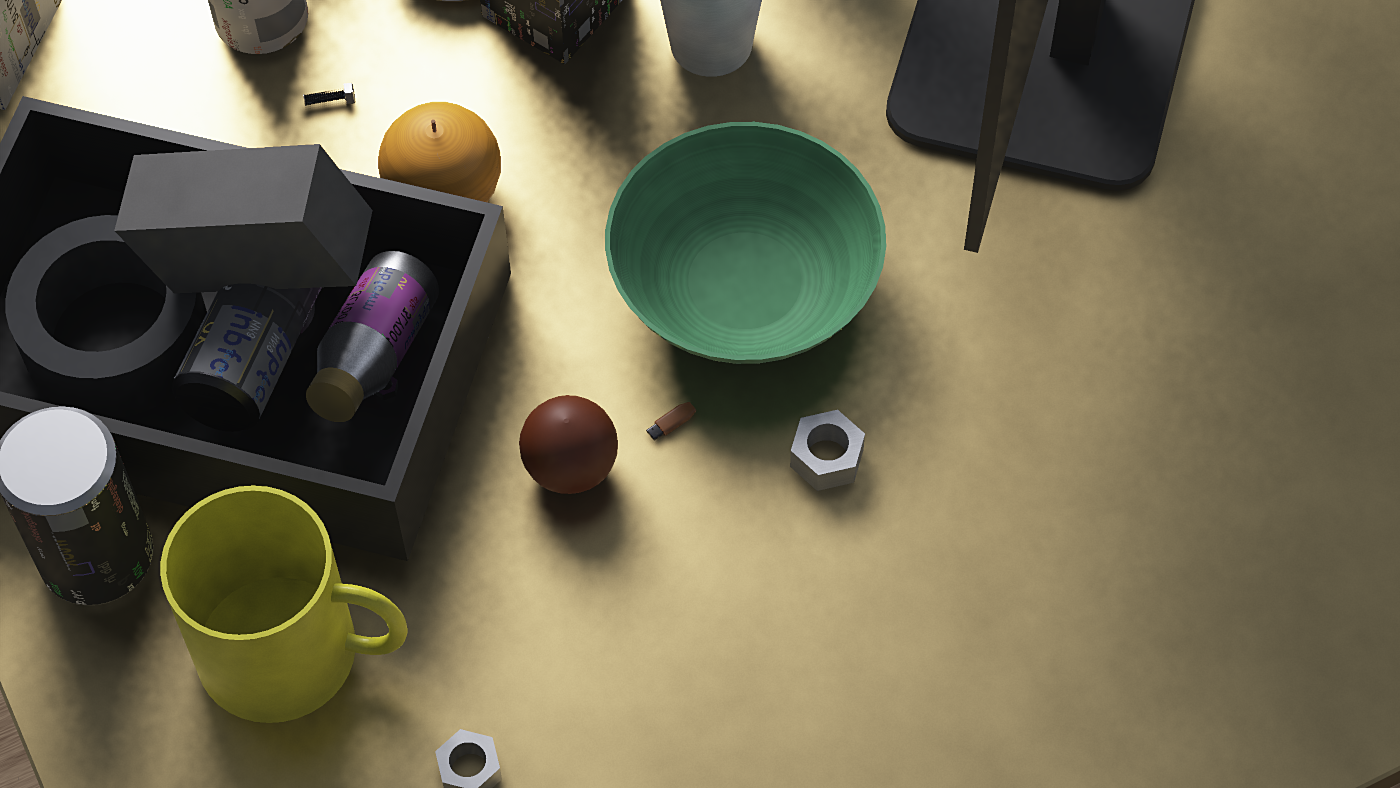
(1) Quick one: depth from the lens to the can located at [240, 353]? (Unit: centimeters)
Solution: about 159 centimeters
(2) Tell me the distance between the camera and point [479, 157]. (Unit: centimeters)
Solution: about 167 centimeters
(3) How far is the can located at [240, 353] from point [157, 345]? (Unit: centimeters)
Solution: about 6 centimeters
